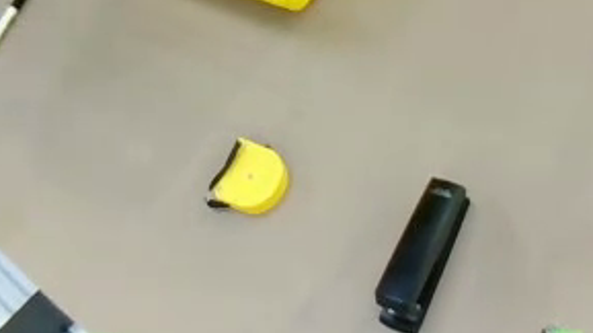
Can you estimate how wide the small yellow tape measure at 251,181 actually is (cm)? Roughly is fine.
Around 6 centimeters.
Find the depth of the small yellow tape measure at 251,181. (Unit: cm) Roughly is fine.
Around 62 centimeters.
